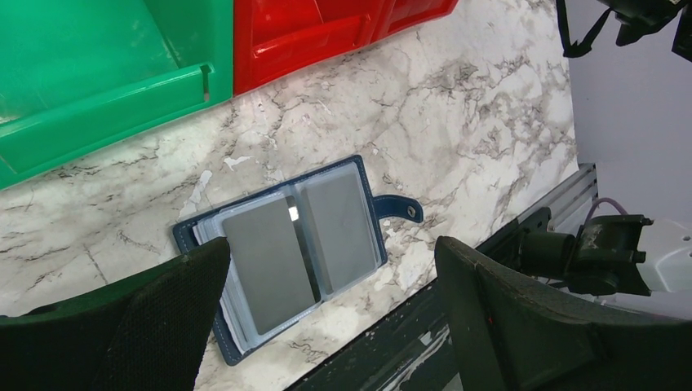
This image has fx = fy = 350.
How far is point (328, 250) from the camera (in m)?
0.274
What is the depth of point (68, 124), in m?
0.149
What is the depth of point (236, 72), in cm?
19.2
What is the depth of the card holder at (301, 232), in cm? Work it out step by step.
True size ~ 9.7 cm
Edges: (282, 183), (329, 298)
Apparent size = sqrt((329 - 282)**2 + (298 - 183)**2) = 124 px
Distance from the camera = focal length * true size / apparent size = 350 * 9.7 / 124 = 27.4 cm
